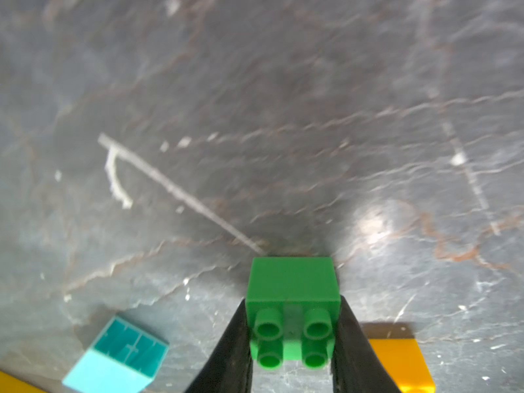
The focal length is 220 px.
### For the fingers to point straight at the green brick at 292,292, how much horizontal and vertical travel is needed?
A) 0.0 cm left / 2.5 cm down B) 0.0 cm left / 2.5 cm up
B

